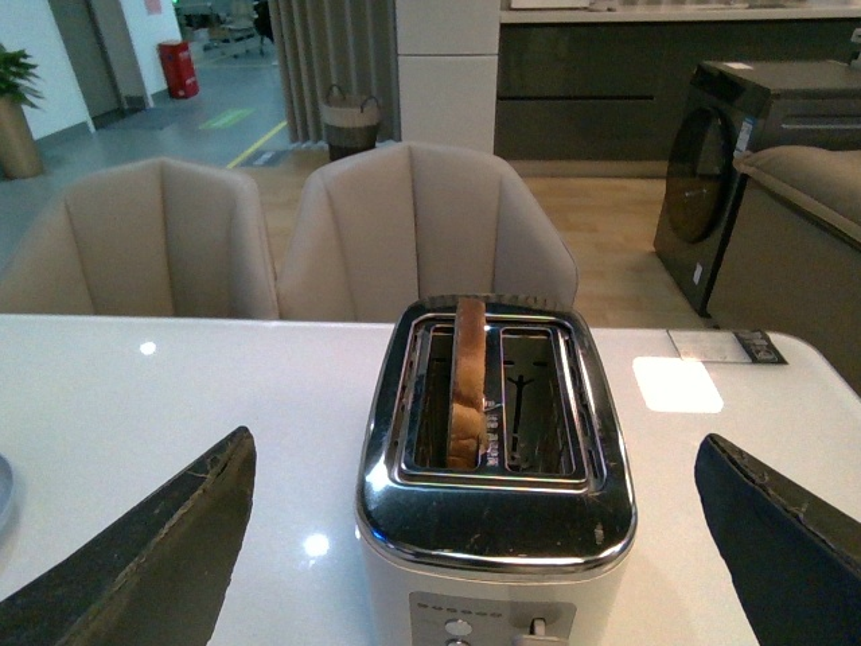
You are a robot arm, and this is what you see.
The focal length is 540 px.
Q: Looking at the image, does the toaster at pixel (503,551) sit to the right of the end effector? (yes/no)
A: yes
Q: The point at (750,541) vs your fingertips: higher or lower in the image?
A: lower
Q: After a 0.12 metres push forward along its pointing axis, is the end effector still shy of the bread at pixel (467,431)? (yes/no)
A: yes
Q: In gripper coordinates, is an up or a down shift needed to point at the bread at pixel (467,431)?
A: down
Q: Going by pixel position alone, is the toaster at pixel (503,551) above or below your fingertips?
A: below
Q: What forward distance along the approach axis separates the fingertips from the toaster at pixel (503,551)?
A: 9.2 centimetres
